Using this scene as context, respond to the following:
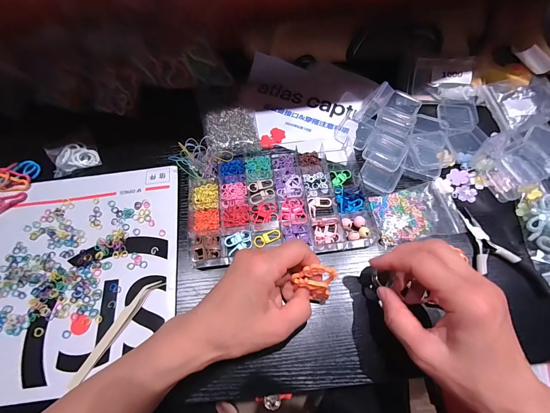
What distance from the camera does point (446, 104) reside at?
0.390 m

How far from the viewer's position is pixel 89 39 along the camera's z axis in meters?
0.390

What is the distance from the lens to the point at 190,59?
0.393 meters

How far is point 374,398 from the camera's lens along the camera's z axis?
0.437 m

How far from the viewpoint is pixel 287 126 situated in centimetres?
38.9

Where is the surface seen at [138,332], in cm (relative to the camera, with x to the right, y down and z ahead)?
(-14.4, 13.3, 29.2)

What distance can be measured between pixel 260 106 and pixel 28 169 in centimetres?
32.0

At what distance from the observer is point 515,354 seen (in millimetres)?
187

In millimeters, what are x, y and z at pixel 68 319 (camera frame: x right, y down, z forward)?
(-215, 118, 289)

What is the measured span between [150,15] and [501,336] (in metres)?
0.514

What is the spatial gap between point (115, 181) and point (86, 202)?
0.109 meters

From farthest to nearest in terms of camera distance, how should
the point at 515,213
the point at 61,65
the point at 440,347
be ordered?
1. the point at 61,65
2. the point at 515,213
3. the point at 440,347

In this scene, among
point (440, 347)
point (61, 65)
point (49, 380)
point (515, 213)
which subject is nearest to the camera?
point (440, 347)

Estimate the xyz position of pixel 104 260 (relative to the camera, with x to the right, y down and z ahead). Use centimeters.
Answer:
(-19.3, 6.1, 31.5)

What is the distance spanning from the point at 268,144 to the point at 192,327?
24.2 centimetres

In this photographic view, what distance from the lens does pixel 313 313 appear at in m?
0.292

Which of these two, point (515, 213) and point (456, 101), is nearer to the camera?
point (515, 213)

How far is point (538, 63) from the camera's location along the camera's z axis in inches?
14.05

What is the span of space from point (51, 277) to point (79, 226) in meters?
0.063

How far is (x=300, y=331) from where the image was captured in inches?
11.17

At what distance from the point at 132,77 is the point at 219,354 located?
38.1 cm

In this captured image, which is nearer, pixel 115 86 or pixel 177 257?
pixel 177 257

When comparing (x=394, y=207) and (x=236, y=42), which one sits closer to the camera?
(x=394, y=207)
